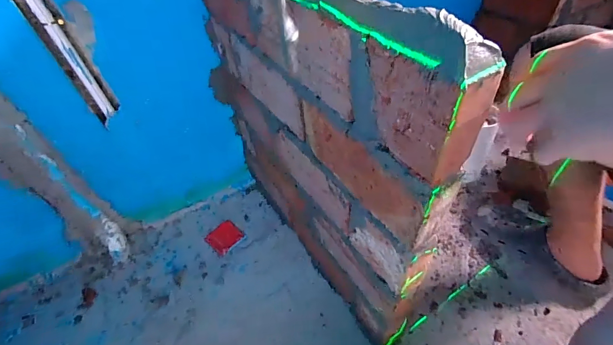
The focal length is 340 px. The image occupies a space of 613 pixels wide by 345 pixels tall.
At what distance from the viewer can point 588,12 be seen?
1.26m

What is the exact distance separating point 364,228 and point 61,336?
678 millimetres

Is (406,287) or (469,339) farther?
(469,339)

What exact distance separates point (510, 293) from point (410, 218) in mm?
489

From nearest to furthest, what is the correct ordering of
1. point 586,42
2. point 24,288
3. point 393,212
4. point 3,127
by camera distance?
point 586,42
point 393,212
point 3,127
point 24,288

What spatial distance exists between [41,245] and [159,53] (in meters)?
0.49

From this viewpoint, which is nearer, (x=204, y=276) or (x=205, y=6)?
(x=205, y=6)

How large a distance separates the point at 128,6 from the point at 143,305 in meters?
0.57

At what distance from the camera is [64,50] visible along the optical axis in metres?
0.57

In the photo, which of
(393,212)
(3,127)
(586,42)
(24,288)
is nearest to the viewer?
(586,42)

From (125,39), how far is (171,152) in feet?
0.86

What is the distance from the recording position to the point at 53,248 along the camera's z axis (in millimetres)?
734

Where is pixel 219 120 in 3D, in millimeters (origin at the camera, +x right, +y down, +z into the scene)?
(-207, -126, 804)

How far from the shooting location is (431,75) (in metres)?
0.23

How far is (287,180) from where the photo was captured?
67.0 centimetres

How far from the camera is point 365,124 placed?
33.8cm

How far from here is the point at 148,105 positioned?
69.7 cm

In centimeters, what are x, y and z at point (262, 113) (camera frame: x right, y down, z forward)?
(-8.1, -10.9, 62.3)

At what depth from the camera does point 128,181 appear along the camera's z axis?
75.3 centimetres

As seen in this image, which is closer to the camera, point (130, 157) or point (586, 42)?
point (586, 42)

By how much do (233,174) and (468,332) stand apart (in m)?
0.65

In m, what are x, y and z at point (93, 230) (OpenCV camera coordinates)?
(-0.503, 0.137, 0.792)

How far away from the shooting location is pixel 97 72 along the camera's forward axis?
24.25 inches
